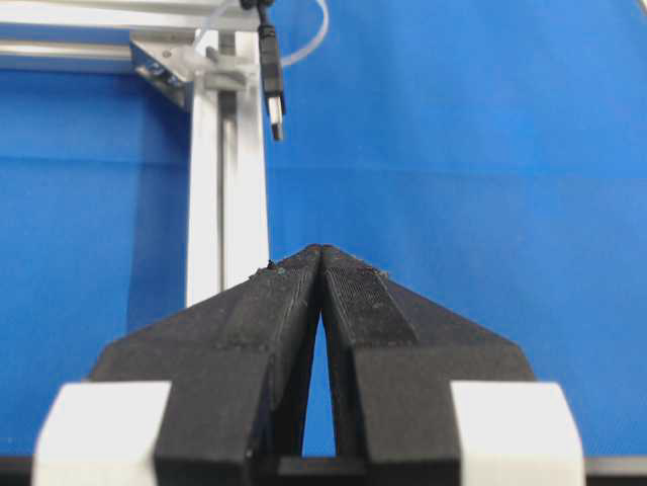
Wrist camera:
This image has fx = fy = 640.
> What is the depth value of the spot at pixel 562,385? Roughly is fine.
251 millimeters
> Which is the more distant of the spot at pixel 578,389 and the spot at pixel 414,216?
the spot at pixel 414,216
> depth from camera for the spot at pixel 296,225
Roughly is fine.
279 millimeters
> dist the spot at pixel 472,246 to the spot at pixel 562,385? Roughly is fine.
69 millimeters
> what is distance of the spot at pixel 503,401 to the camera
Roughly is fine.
67 millimeters
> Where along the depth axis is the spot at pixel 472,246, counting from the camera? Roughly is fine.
286 millimeters
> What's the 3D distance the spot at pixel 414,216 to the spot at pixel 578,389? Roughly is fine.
99 millimeters
